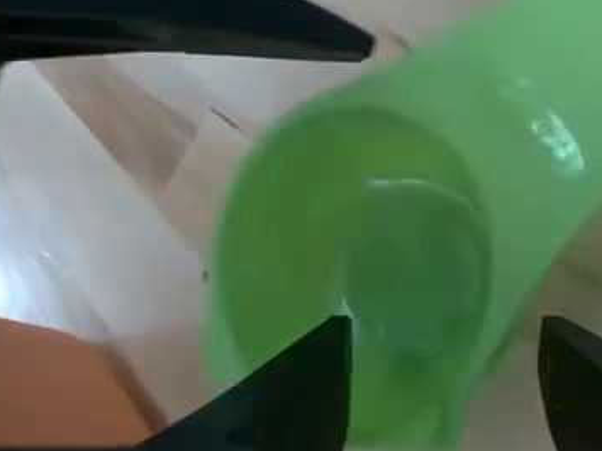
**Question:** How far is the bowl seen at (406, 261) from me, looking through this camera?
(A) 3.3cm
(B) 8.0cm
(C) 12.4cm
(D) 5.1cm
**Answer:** C

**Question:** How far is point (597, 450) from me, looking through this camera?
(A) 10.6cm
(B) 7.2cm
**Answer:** B

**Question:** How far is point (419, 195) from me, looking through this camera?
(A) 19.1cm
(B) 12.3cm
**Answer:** B

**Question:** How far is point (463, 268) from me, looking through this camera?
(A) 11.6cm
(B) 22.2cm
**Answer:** A

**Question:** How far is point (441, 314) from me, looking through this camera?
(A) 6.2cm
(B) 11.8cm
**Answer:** B

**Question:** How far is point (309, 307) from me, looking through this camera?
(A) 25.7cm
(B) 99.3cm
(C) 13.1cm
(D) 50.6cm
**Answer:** C

